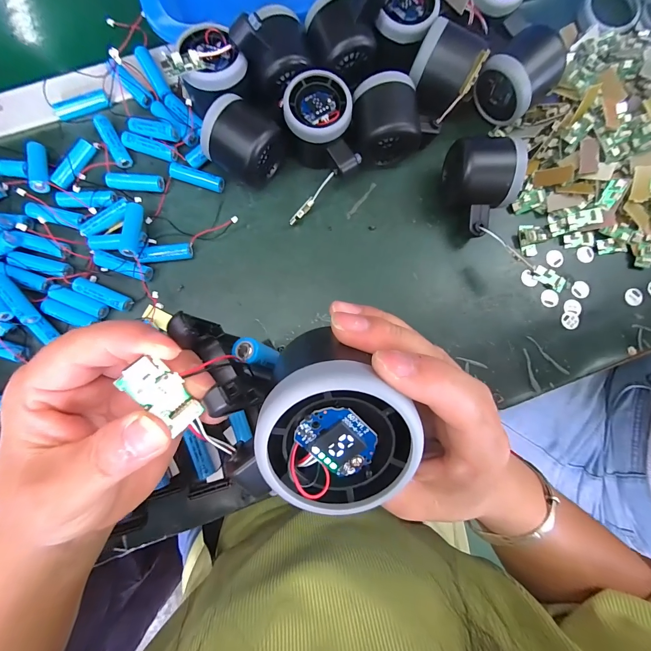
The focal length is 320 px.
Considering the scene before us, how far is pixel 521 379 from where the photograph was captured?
304mm

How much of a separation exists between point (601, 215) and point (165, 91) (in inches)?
16.96

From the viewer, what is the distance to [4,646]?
16.7cm

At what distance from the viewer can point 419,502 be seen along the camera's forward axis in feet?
0.489

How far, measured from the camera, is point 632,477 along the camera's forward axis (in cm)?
40.3

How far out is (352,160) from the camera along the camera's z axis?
28.8 cm

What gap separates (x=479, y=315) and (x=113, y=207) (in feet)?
1.182

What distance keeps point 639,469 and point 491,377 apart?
0.277 meters

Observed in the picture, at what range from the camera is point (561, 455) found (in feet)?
1.499

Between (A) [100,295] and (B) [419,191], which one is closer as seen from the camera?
(A) [100,295]

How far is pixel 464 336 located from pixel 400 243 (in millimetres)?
110

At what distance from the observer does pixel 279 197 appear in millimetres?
317

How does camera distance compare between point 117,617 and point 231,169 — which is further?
point 117,617

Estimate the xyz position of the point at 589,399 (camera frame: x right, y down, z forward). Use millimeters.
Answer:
(375, 105, 456)

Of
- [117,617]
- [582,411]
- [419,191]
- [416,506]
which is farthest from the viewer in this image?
[117,617]

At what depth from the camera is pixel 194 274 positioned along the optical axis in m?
0.309

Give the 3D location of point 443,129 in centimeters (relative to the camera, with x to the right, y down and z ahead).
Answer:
(12.3, -20.3, 33.2)

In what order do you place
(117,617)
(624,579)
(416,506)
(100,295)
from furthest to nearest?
(117,617), (100,295), (624,579), (416,506)

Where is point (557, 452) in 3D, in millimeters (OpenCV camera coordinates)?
(332, 182, 459)

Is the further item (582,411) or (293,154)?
(582,411)

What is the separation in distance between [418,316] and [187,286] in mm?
223

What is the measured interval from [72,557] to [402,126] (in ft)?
1.188

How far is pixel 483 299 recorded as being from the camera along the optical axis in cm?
31.2
